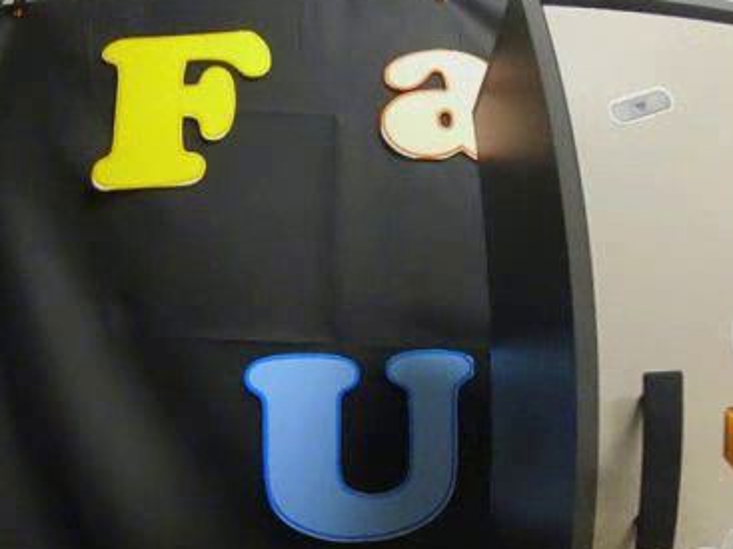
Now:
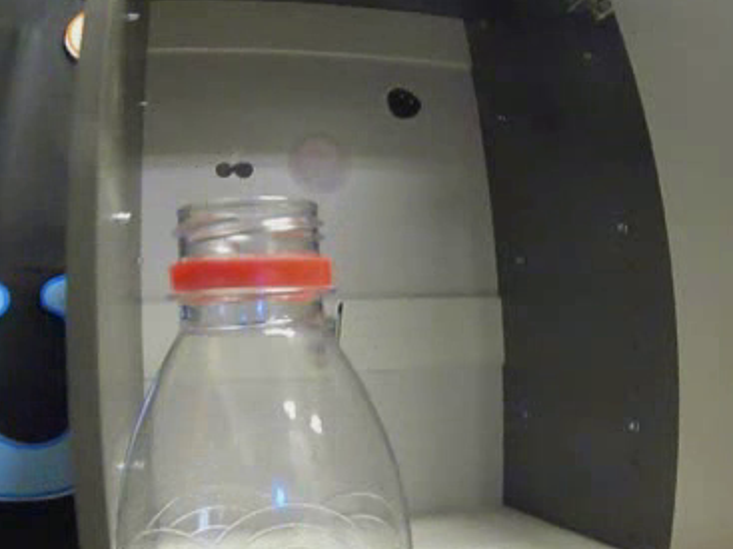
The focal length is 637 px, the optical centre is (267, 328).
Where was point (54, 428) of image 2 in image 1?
[394, 480]
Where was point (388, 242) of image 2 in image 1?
hidden
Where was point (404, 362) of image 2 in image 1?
hidden
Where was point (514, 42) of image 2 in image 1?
out of view
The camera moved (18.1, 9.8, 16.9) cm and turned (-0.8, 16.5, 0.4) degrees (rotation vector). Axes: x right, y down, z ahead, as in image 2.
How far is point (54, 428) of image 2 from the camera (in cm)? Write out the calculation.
Match in image 1: (394, 480)
Lens distortion: too large to triangulate
Depth: about 70.2 cm
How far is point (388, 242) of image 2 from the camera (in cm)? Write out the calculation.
Match in image 1: hidden, so can't triangulate
Depth: about 59.5 cm
